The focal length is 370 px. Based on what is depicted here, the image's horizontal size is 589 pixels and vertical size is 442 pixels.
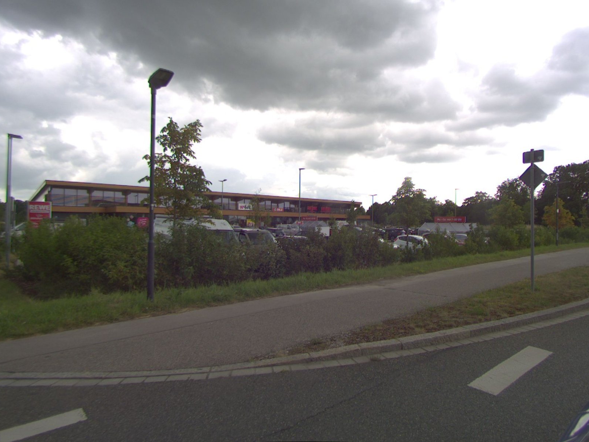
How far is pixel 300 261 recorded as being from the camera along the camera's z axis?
13504 mm

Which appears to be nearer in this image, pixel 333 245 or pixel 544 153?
pixel 544 153

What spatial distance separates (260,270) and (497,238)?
19.8 metres

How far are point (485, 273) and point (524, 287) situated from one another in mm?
2827

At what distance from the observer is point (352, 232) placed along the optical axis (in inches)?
552

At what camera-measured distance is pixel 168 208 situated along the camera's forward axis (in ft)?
38.6

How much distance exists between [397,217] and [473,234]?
8295 millimetres

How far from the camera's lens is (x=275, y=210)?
259 feet

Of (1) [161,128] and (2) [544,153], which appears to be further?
(1) [161,128]

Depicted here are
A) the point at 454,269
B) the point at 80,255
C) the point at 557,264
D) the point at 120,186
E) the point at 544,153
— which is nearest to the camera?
the point at 544,153

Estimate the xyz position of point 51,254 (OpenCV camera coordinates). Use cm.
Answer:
(-680, 91, 1055)

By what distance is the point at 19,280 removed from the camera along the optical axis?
13.3 metres

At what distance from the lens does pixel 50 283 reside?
34.8ft

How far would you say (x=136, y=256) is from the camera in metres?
10.7

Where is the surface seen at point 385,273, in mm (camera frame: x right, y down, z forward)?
(2743, 1509, 10878)

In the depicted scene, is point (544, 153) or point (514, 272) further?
point (514, 272)

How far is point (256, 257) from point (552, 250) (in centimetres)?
1682

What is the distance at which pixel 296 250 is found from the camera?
49.9 feet

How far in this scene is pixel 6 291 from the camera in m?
10.3

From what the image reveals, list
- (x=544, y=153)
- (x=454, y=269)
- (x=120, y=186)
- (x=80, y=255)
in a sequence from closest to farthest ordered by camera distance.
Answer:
(x=544, y=153) < (x=80, y=255) < (x=454, y=269) < (x=120, y=186)

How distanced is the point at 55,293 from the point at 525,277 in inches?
480

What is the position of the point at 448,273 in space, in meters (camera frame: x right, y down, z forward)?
(4.74, 1.56, 11.05)

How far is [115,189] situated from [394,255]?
207ft
